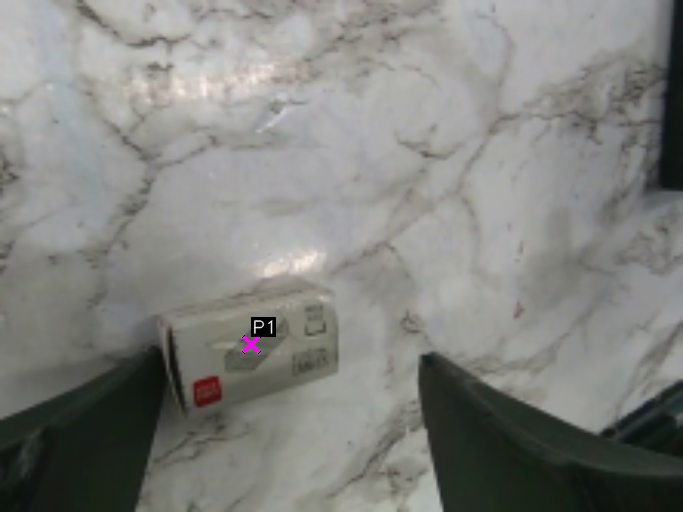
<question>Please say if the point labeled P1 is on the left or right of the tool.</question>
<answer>Left.</answer>
